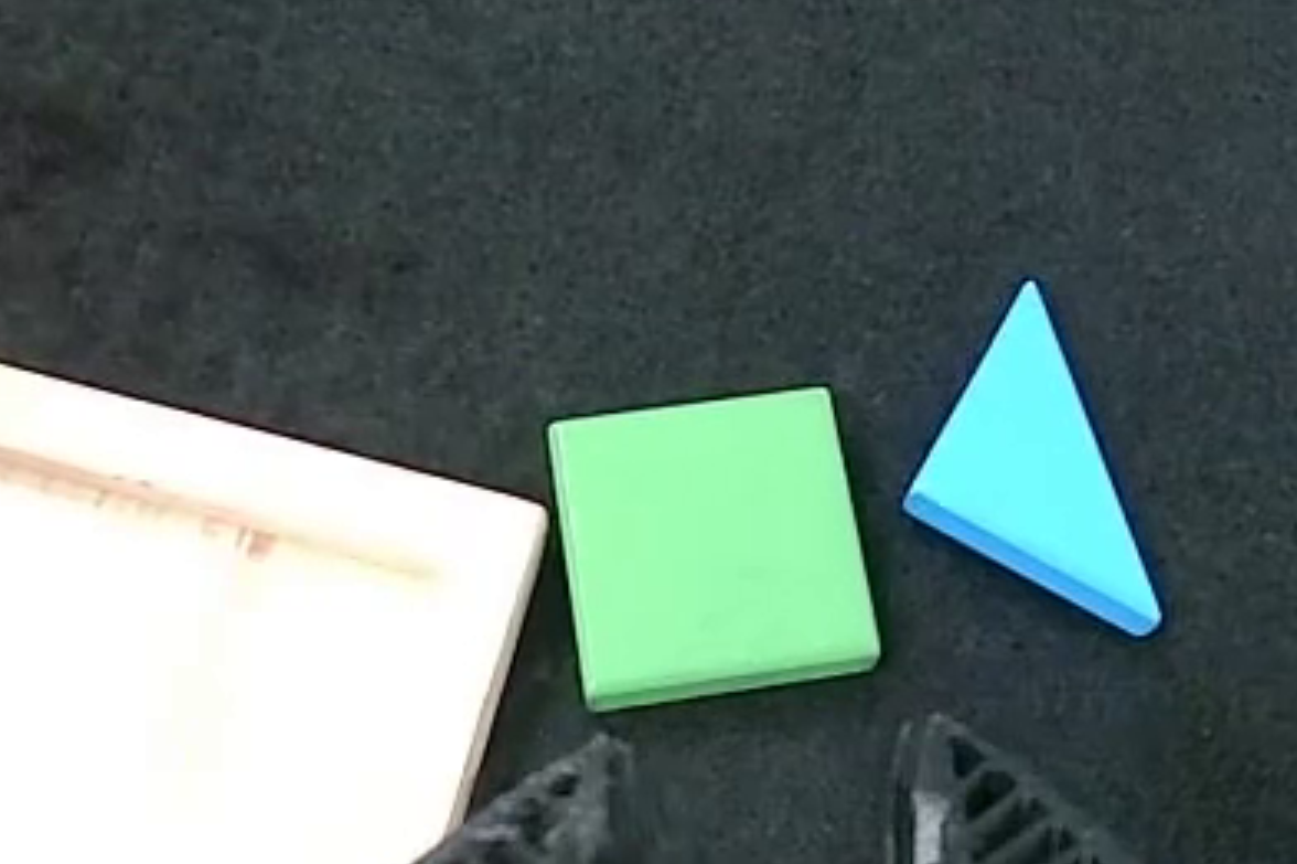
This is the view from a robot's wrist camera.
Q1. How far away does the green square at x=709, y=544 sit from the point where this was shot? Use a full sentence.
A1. From the viewpoint of this photo, the green square at x=709, y=544 is 180 millimeters away.

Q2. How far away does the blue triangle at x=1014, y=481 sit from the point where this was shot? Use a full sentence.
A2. From the viewpoint of this photo, the blue triangle at x=1014, y=481 is 185 millimeters away.

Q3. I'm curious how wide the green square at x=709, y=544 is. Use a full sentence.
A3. From the image, the width of the green square at x=709, y=544 is estimated at 35 millimeters.

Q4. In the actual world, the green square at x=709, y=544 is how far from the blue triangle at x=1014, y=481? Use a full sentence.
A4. Measured point to point, the green square at x=709, y=544 and the blue triangle at x=1014, y=481 are 39 millimeters apart.

